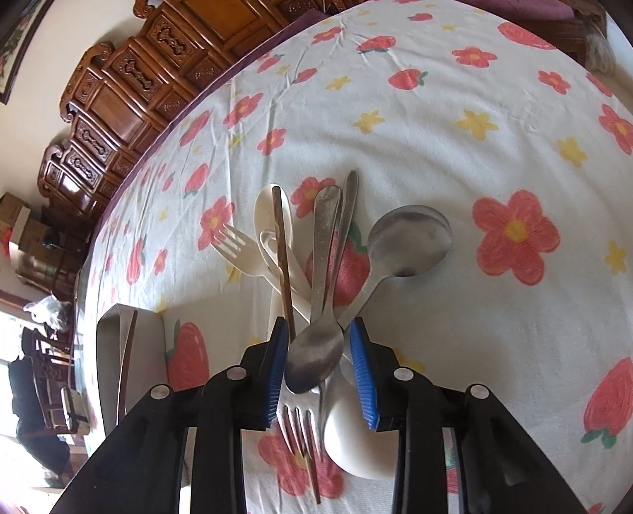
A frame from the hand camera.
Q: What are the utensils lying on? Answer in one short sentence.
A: They are on a table covered with a white cloth patterned with flowers and strawberries.
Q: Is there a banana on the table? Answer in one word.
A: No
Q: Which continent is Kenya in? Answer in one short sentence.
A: Kenya is in Africa.
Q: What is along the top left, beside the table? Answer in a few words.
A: Carved wooden furniture
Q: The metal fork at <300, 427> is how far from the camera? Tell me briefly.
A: Around 4.8 inches.
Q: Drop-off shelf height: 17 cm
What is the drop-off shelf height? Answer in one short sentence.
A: The drop-off shelf height is 17 cm.
